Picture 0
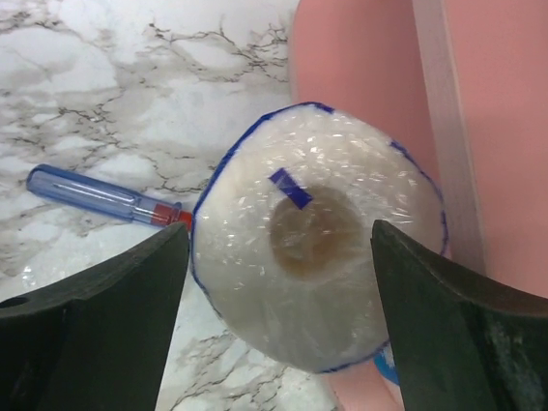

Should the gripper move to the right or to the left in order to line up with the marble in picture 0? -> Left
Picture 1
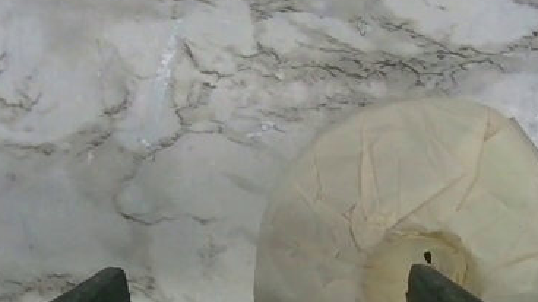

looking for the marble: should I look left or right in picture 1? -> Left
